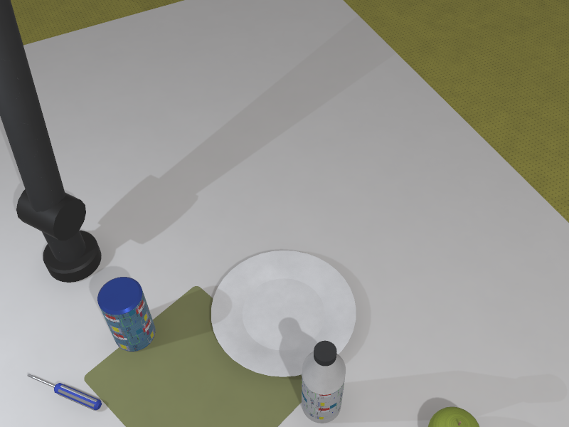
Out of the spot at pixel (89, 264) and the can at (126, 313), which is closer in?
The can at (126, 313)
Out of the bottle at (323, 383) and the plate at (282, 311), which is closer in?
The bottle
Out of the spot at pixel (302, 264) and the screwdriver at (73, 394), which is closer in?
The screwdriver at (73, 394)
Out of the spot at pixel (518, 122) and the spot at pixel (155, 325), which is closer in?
The spot at pixel (155, 325)
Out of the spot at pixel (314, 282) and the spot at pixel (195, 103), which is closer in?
The spot at pixel (314, 282)
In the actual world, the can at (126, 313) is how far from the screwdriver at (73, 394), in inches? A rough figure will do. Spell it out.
Six inches
